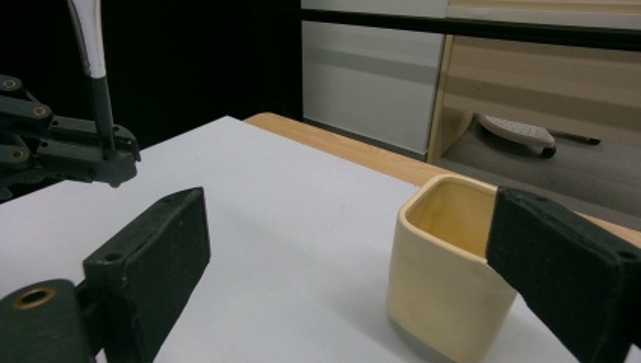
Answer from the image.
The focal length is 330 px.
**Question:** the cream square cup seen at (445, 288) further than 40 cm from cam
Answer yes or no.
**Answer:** No.

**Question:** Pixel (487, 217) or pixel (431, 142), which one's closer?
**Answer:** Pixel (487, 217) sits closer.

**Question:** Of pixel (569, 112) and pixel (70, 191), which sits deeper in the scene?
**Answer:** The more distant is pixel (569, 112).

